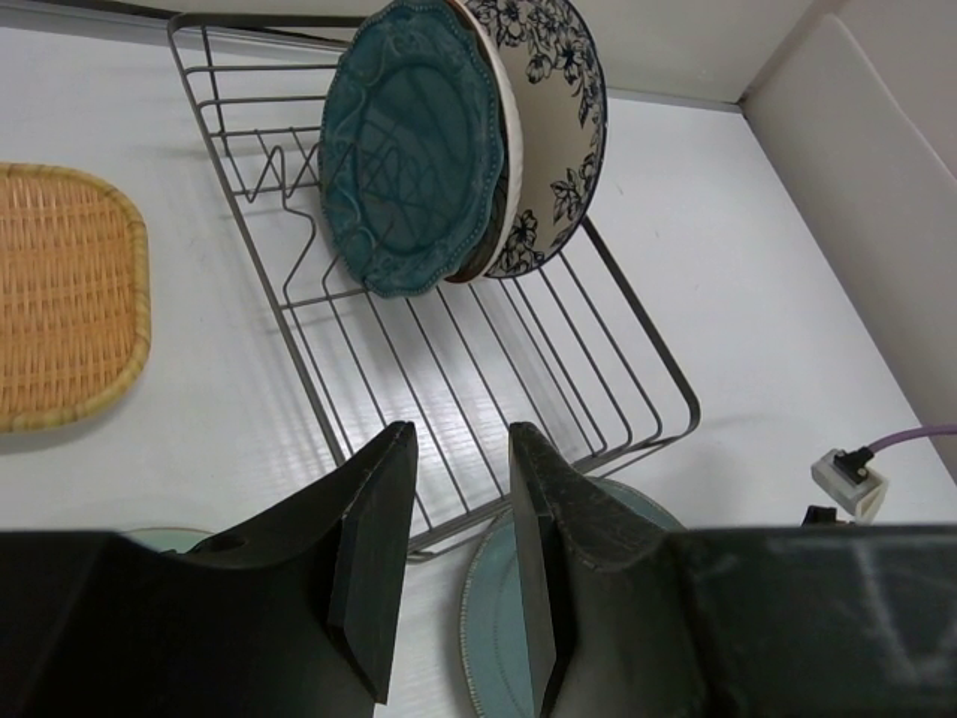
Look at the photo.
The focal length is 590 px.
I need to move sideways to line up with the teal plate near (410, 142), and the move is 0.044m left.
The distance between the lens and the teal plate near (410, 142) is 0.410m.
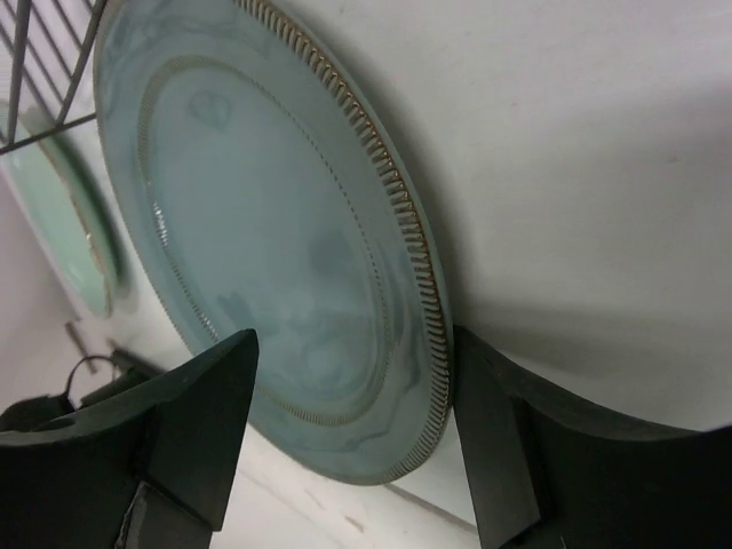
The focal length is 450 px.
I need to move sideways to line up with the teal plate near (272, 214), and the move is 0.030m left.
The distance between the lens and the teal plate near (272, 214) is 0.171m.
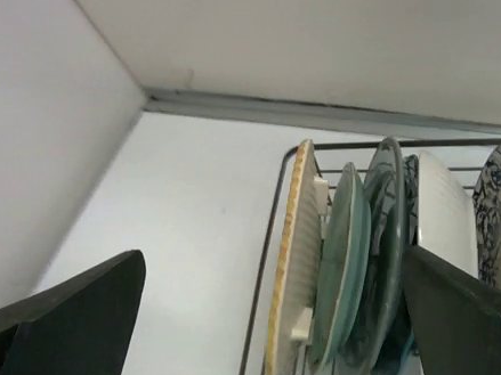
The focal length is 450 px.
I need to move sideways to line up with the teal plate near (344, 263), and the move is 0.045m right.
The distance between the lens and the teal plate near (344, 263) is 0.322m.
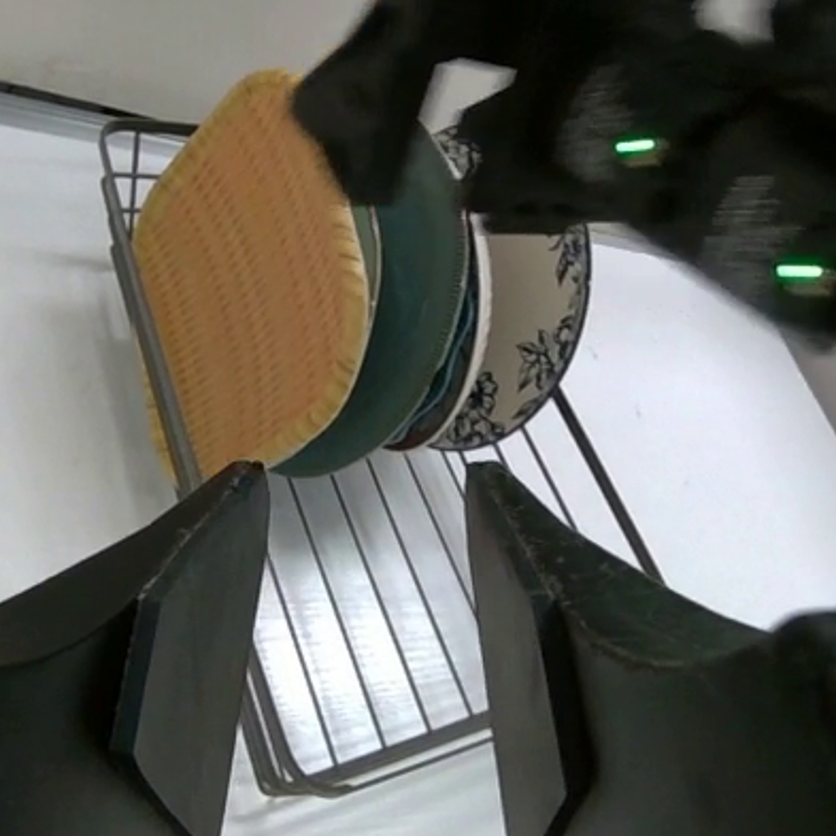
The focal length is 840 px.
I need to move sideways to line up with the teal plate near (424, 228), and the move is 0.022m right.
The distance between the lens and the teal plate near (424, 228) is 0.430m.
